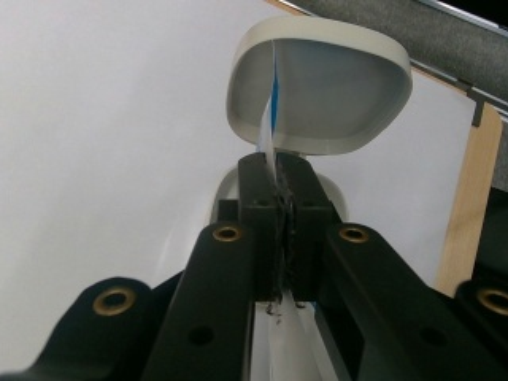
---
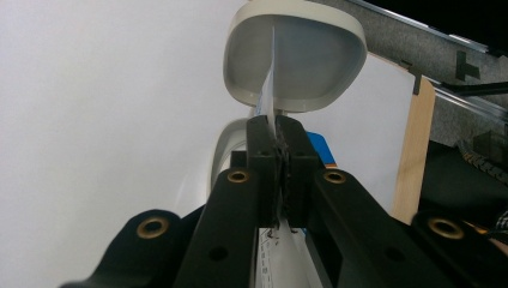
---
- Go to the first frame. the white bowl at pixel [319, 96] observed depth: 6.0 in
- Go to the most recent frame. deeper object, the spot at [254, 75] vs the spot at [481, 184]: the spot at [481, 184]
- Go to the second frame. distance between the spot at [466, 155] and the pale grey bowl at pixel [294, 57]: 12.7 in
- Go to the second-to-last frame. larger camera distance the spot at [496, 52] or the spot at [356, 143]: the spot at [496, 52]
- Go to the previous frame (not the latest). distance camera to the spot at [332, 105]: 6.3 in
